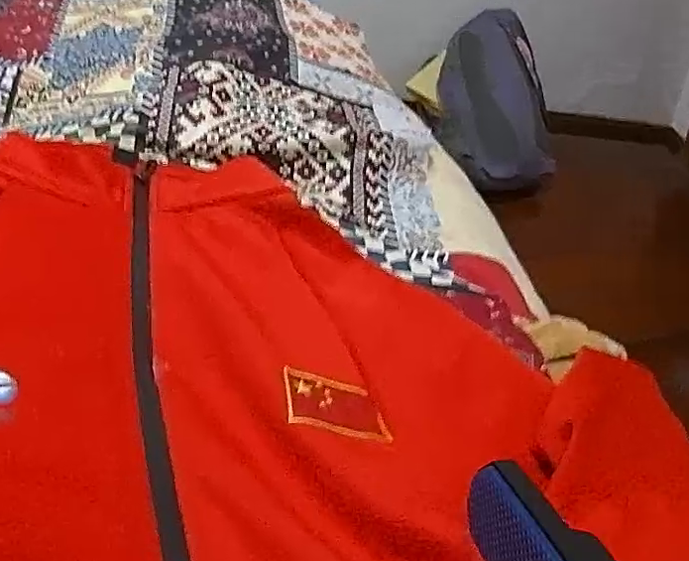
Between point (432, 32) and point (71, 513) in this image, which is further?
point (432, 32)

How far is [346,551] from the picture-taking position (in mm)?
240

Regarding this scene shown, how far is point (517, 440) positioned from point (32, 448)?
25.2 centimetres

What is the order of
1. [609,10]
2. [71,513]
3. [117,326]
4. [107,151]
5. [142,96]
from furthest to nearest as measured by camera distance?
[609,10]
[142,96]
[107,151]
[117,326]
[71,513]

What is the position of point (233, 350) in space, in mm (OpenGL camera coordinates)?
(-57, -37, -314)

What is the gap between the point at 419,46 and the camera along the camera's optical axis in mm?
1599

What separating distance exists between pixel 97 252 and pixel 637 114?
6.722 feet

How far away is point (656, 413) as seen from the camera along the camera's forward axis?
0.373 metres

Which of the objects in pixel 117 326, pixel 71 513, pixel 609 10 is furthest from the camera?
pixel 609 10

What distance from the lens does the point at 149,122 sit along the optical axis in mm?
513

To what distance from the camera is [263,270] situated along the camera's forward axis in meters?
0.362

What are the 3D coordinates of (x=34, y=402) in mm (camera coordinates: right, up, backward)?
(-148, -60, -264)

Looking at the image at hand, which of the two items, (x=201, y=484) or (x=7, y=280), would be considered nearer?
(x=201, y=484)

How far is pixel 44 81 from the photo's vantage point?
576 mm

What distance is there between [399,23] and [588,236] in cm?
73.2

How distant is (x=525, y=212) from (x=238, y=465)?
4.373ft

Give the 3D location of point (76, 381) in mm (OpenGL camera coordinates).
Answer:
(-132, -51, -280)

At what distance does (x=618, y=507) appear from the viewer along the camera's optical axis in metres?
0.288

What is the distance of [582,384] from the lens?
342 mm

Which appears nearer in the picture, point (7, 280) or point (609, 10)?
point (7, 280)

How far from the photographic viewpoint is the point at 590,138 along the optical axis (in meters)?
1.869

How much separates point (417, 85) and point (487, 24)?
250mm

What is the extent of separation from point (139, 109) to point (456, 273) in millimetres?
316
